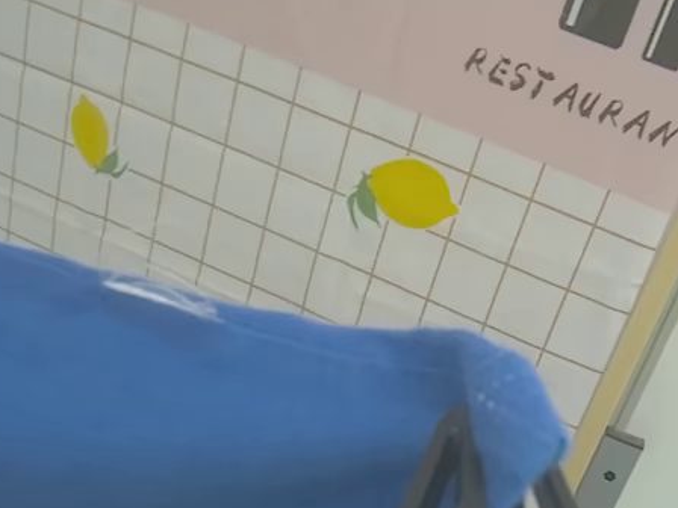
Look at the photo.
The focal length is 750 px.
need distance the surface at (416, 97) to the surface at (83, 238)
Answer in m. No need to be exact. 0.34
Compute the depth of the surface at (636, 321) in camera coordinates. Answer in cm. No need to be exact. 53
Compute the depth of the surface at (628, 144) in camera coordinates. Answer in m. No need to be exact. 0.51
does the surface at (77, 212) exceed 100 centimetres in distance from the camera no
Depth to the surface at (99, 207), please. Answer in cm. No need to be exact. 71
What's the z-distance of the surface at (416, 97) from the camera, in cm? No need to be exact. 57
